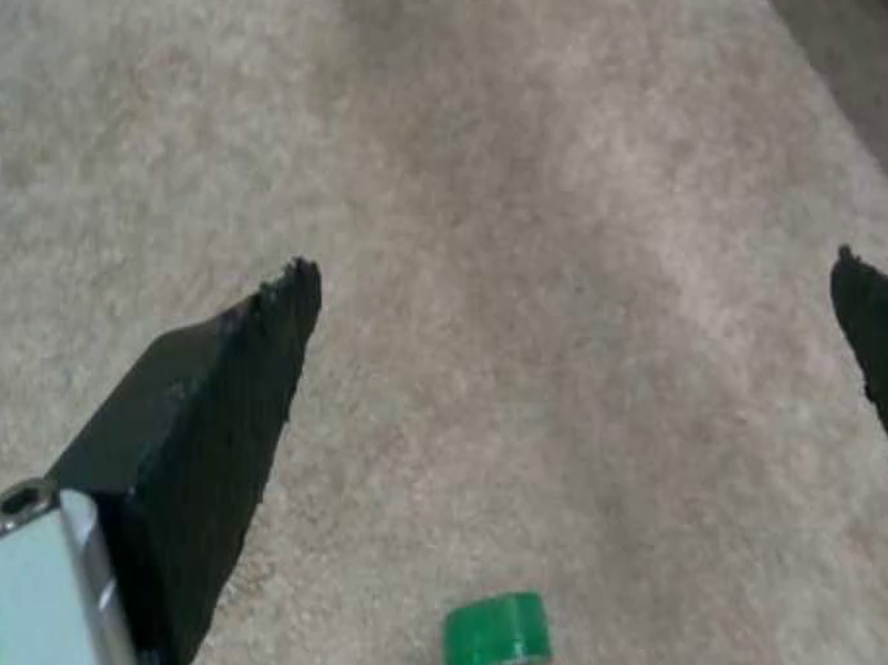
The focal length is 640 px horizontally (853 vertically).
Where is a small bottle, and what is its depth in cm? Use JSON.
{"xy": [496, 638], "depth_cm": 22.3}
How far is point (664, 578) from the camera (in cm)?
29.9
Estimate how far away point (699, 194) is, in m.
0.395
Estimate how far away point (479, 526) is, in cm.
28.3
